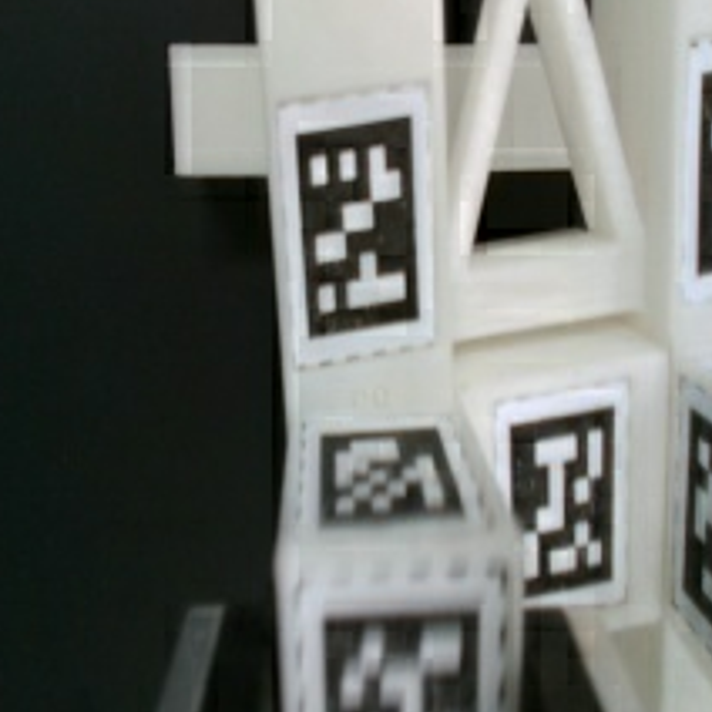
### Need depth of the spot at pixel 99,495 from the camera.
About 7.7 inches.

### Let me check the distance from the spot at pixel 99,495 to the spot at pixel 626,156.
About 7.1 inches.

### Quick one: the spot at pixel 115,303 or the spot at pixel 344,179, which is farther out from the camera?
The spot at pixel 115,303.

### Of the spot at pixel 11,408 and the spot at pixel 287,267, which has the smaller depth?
The spot at pixel 287,267.

